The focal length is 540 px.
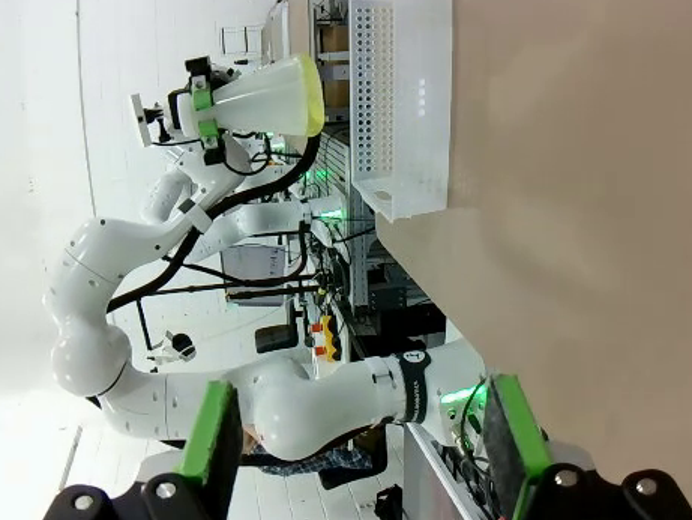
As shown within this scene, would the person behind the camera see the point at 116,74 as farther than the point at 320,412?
Yes

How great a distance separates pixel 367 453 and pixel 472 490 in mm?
1978

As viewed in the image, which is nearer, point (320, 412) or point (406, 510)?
point (320, 412)

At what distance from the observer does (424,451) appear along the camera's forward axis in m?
1.08

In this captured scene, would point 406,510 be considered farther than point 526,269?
Yes

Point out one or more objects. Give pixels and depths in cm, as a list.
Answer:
- flask [267, 98]: 61.6 cm

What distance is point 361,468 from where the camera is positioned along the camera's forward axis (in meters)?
2.75

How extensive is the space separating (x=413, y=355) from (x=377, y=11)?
21.73 inches

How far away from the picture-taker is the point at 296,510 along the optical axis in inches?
128.61

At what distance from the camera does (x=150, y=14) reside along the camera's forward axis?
12.473ft

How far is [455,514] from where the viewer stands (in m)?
0.93

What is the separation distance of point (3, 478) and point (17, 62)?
3.25 m

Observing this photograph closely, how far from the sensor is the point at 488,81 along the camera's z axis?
0.52 metres

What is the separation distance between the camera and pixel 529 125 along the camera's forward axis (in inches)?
17.95

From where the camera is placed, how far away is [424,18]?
56.7cm

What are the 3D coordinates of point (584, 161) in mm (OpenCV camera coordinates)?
(184, -76, 386)

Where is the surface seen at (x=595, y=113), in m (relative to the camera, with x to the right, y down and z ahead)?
(0.185, -0.108, 0.363)

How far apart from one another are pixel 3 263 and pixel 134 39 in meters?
2.24
